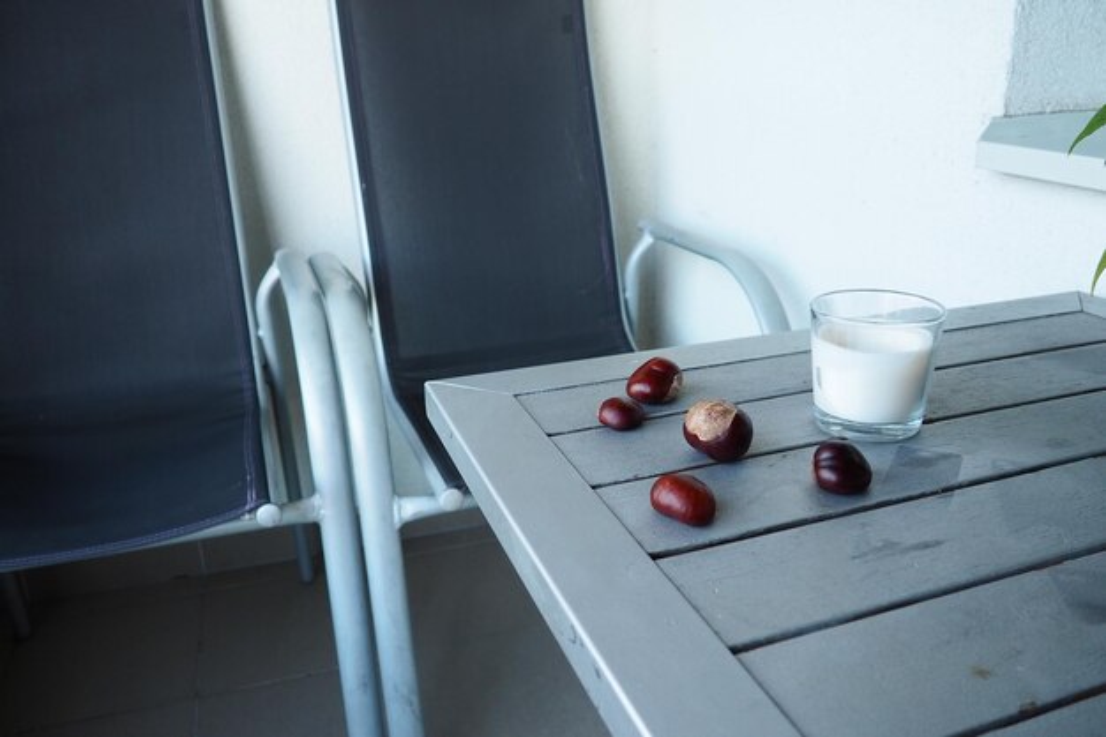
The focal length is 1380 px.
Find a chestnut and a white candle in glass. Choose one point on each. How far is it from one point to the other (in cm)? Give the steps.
Chestnut: pixel (718, 430), depth ≈ 68.9 cm
White candle in glass: pixel (871, 361), depth ≈ 70.5 cm
Difference in the image plane ≈ 8.8 cm
Depth difference = 70.5 - 68.9 = 1.6 cm
Distance = √(difference in the image plane² + depth difference²) = √(8.8² + 1.6²) = 8.9 cm
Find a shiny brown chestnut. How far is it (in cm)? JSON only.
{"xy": [682, 499], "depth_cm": 64.0}
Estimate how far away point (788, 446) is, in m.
0.714
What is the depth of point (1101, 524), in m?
0.630
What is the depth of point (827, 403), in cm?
73.0
